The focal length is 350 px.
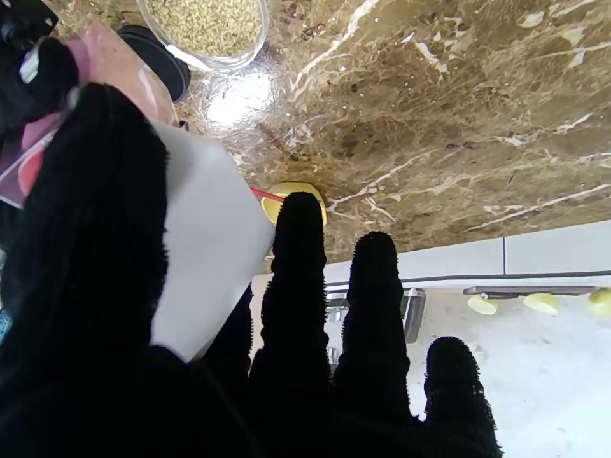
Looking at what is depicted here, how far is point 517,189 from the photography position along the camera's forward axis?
45.0 cm

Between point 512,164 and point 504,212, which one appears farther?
point 504,212

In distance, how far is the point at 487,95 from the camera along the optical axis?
339mm

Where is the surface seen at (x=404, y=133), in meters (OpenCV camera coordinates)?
(0.107, -0.104, 0.396)

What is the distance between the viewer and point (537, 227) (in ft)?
1.69

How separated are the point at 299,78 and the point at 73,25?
0.759 feet

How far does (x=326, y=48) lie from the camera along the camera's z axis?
31.8 cm

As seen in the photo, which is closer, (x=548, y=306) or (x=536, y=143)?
(x=536, y=143)

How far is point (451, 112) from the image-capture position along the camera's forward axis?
36.2 cm

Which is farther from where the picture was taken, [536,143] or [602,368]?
[602,368]

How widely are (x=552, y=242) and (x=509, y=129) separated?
0.35m

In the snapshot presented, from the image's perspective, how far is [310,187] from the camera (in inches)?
19.82

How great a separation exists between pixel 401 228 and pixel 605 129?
27.3cm

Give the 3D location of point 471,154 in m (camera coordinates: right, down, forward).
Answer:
(0.183, -0.083, 0.407)

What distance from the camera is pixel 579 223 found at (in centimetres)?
49.2

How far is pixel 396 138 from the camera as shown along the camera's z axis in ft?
1.32

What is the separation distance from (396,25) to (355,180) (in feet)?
0.70

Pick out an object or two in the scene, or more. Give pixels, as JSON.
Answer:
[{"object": "lid", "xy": [203, 242]}]
